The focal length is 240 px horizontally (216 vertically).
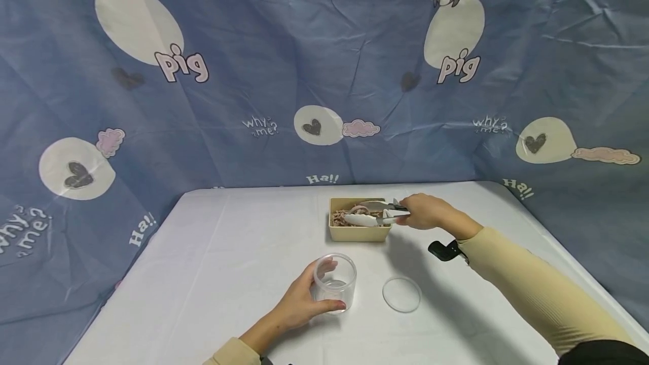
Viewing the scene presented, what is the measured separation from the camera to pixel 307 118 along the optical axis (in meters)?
0.579

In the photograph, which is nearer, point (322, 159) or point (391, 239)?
point (391, 239)

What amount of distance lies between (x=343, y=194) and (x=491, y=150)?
0.443 meters

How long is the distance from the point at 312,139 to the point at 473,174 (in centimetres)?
52.5

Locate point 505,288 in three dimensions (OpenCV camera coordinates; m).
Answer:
(0.236, 0.160, 0.329)

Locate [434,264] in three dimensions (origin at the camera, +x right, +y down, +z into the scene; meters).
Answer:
(0.233, 0.204, 0.542)

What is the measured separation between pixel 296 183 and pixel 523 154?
24.22 inches

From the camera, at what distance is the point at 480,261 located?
342mm

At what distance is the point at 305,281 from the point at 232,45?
0.501m

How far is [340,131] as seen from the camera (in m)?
0.596

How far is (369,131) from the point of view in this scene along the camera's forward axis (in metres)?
0.596

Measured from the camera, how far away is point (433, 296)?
18.99 inches

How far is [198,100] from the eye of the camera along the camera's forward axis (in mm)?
556

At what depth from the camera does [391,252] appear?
1.865 feet

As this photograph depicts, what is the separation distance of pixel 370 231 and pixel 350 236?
5.0cm

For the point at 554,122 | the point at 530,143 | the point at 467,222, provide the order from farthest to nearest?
the point at 530,143 > the point at 554,122 > the point at 467,222

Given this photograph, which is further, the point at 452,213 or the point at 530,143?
the point at 530,143

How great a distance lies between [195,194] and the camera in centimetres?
73.6

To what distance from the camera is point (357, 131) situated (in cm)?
59.9

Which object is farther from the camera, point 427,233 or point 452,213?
point 427,233

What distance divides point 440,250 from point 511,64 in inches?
19.49

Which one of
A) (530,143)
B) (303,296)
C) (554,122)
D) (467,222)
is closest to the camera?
(467,222)

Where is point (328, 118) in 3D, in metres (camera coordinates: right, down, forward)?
(-0.004, -0.167, 0.574)
